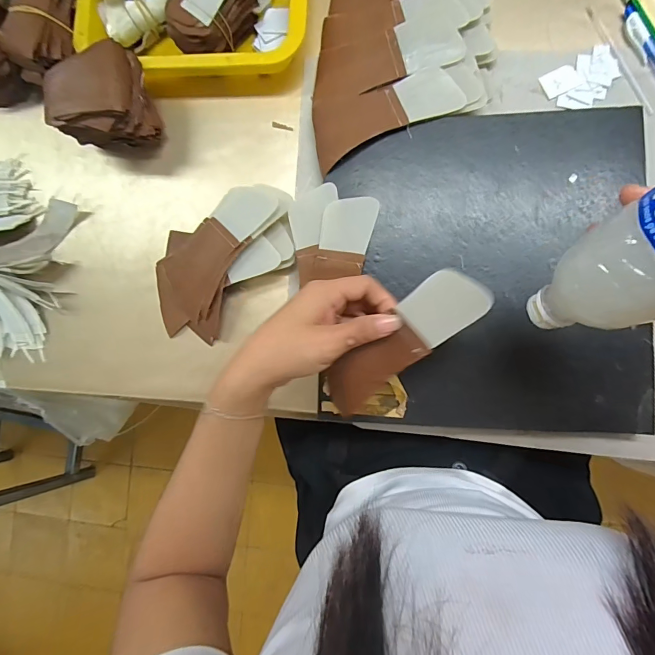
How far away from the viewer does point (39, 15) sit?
1.317 feet

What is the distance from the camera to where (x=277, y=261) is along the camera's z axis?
40.3 cm

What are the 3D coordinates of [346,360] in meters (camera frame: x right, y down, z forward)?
(0.016, 0.027, 0.319)

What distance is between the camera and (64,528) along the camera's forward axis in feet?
4.182

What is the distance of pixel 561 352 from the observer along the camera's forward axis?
0.363m

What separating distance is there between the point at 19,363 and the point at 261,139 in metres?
0.387

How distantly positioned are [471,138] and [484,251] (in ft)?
0.367

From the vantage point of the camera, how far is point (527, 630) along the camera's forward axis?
0.612 ft

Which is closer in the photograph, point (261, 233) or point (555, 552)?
point (555, 552)

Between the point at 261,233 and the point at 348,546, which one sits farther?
the point at 261,233

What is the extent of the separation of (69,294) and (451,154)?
1.495 ft

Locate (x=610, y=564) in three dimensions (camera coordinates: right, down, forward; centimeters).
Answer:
(15.4, 12.9, 21.0)

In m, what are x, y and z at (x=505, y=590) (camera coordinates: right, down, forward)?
(0.094, 0.138, 0.203)

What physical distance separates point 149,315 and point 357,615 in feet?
1.213

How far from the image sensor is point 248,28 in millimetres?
425

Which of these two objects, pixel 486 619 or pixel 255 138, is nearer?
pixel 486 619

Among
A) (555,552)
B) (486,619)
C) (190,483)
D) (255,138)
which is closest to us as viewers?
(486,619)

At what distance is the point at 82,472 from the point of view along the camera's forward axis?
1140mm

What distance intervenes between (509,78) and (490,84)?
0.019 m

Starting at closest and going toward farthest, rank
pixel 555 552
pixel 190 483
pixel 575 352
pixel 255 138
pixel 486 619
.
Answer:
pixel 486 619, pixel 555 552, pixel 190 483, pixel 575 352, pixel 255 138

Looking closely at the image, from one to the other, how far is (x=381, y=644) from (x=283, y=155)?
0.426 metres

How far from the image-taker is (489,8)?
15.29 inches

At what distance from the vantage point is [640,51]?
1.229 feet
